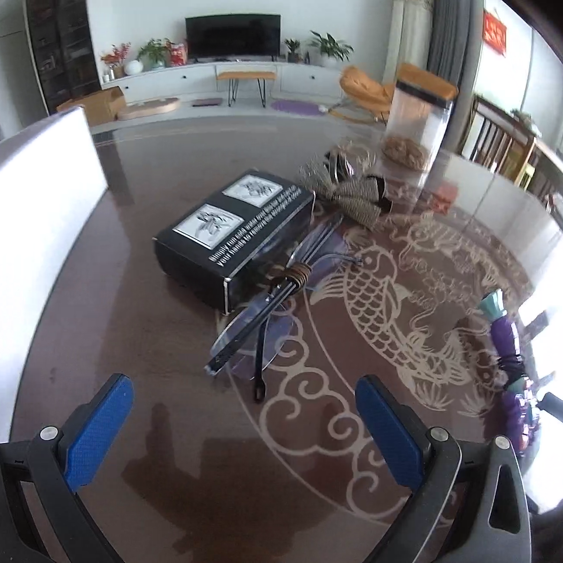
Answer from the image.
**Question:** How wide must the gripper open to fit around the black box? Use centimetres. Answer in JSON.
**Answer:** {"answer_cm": 5.8}

